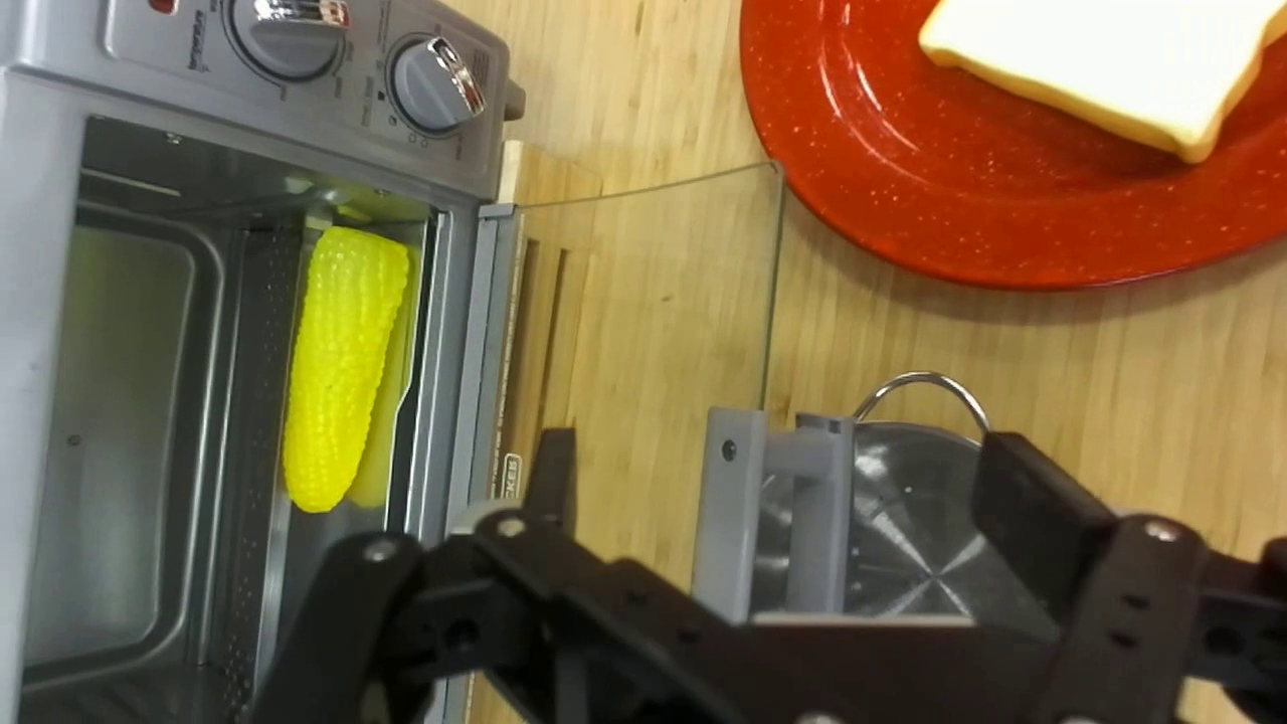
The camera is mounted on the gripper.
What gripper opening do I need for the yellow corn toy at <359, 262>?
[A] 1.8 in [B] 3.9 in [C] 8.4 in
A
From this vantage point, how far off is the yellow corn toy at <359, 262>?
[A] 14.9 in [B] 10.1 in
A
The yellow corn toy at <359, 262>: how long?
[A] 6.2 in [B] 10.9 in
A
